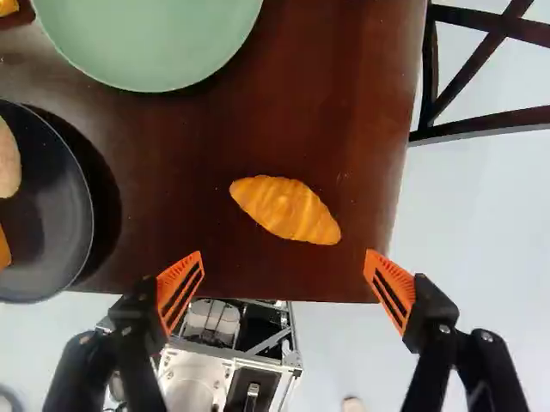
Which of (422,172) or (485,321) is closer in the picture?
(422,172)

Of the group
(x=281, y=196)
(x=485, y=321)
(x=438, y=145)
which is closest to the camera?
(x=281, y=196)

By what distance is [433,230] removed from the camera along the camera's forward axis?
1.086 meters

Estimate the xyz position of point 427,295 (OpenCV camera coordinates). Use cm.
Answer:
(8.1, 4.6, 11.4)

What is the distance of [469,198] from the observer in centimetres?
106.1

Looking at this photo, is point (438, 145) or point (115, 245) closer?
point (115, 245)

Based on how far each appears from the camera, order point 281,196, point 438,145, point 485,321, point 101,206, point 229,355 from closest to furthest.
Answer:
point 281,196
point 101,206
point 229,355
point 438,145
point 485,321

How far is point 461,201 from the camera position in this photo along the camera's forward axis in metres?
1.062

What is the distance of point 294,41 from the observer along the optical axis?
232 mm

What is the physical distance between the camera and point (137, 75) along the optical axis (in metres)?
0.221

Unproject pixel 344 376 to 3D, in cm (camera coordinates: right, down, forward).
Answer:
(37.7, 100.3, 123.9)

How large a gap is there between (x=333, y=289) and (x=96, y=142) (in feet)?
1.166

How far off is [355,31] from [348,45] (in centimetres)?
1.7

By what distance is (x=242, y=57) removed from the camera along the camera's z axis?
23.3cm

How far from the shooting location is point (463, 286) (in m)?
1.145

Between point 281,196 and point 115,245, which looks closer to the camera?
point 281,196

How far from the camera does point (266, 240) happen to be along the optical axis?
271 mm

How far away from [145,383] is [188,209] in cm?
20.4

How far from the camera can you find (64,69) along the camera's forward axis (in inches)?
8.95

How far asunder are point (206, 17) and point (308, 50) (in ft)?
0.372

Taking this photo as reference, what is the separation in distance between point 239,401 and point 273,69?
80.8cm

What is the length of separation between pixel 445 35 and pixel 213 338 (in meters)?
1.600

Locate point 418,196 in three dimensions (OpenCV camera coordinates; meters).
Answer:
(0.699, -0.088, 1.047)
